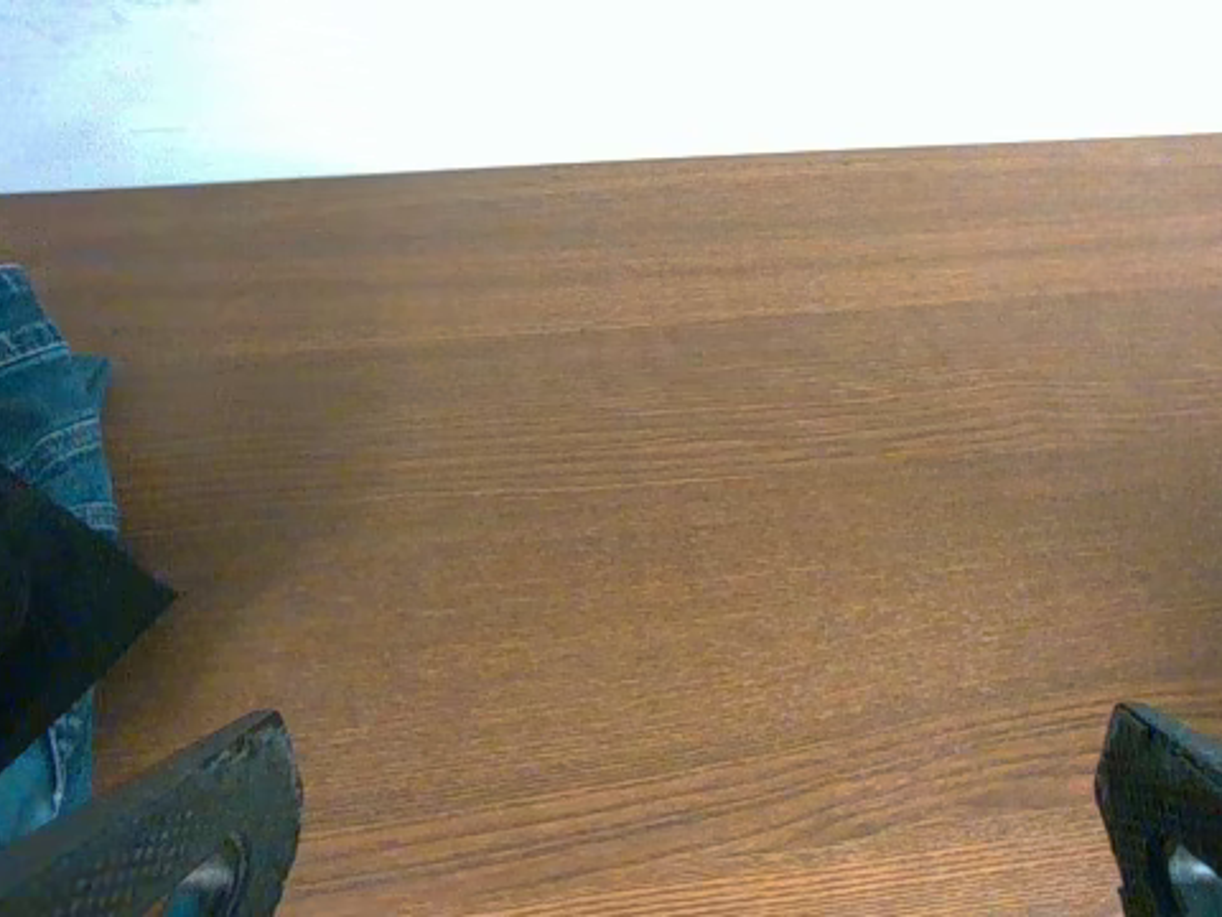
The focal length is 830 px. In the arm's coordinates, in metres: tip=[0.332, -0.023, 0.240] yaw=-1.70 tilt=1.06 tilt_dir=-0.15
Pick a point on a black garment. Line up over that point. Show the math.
Black garment: pixel (21, 597)
Going straight down, the gripper lands: below the picture
Gap right in the picture ≈ -0.214 m
Gap up in the picture ≈ 0.086 m
Picture right, in the arm's axes = (cos(yaw), sin(yaw)) = (cos(-1.70), sin(-1.70)) = (-0.129, -0.992)
Picture up, in the arm's axes = (-sin(yaw), cos(yaw)) = (0.992, -0.129)
Move = gap right × picture right + gap up × picture up = -0.214 × (-0.129, -0.992) + 0.086 × (0.992, -0.129) = (0.113, 0.201) m
Target = tip + move = (0.332, -0.023) + (0.113, 0.201) = (0.445, 0.178) m
Length of the move = √(0.113² + 0.201²) = 0.231 m
Already lined up (within 0.02 m)? 0.231 ≥ 0.02, so no
